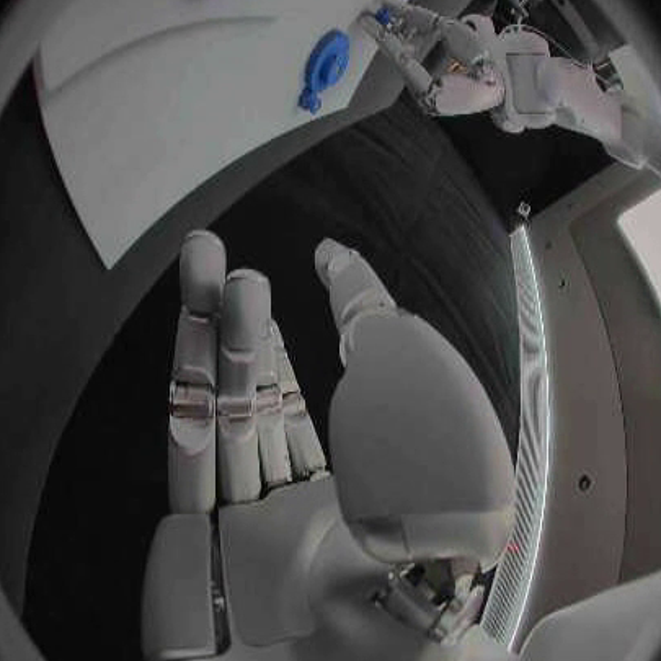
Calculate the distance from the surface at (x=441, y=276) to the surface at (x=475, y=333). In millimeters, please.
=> 354mm
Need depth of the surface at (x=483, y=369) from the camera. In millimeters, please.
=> 1075mm
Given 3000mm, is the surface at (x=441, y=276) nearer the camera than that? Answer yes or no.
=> Yes
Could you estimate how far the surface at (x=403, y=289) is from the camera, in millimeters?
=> 891mm
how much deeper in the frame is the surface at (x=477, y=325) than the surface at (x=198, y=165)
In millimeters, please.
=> 997mm
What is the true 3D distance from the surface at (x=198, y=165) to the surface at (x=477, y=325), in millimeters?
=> 1403mm
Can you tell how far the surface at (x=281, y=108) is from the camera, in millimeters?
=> 186mm
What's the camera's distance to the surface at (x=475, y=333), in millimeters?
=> 1111mm
